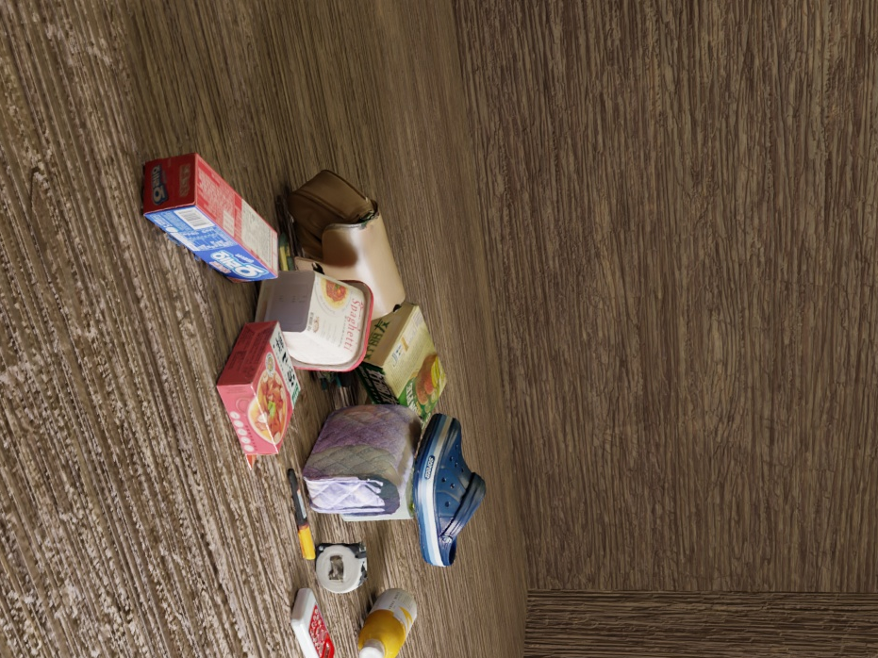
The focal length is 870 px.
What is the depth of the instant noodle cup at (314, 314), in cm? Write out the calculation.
Endpoints: (255, 319), (371, 319)
Physical size: about 14.0 cm
Size in the image = 371 - 255 = 116 px
Depth = focal length * physical size / size in the image = 870 * 14.0 / 116 = 105.0 cm
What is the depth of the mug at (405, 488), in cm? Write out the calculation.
Endpoints: (342, 519), (412, 460)
Physical size: about 13.7 cm
Size in the image = sqrt((412 - 342)^2 + (519 - 460)^2) = 92 px
Depth = focal length * physical size / size in the image = 870 * 13.7 / 92 = 129.6 cm
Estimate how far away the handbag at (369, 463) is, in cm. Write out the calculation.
Endpoints: (303, 467), (413, 467)
Physical size: about 15.0 cm
Size in the image = 413 - 303 = 110 px
Depth = focal length * physical size / size in the image = 870 * 15.0 / 110 = 118.6 cm
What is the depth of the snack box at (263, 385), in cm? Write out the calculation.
Endpoints: (240, 331), (281, 447)
Physical size: about 13.8 cm
Size in the image = sqrt((281 - 240)^2 + (447 - 331)^2) = 123 px
Depth = focal length * physical size / size in the image = 870 * 13.8 / 123 = 97.6 cm
